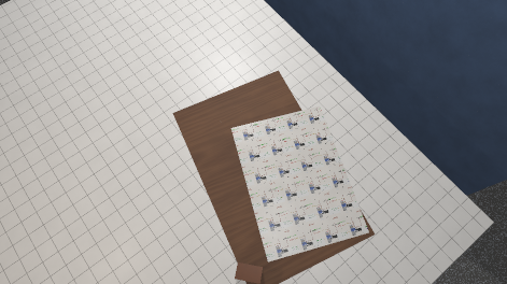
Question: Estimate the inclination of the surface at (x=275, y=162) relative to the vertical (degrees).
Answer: 90

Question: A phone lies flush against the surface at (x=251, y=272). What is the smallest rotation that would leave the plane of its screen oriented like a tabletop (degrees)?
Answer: 0

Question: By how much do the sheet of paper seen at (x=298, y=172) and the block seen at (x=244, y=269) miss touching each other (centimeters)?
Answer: 1.5

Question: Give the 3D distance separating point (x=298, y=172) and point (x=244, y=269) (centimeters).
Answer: 22.9

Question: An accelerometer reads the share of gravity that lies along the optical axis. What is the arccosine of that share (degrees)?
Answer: 23

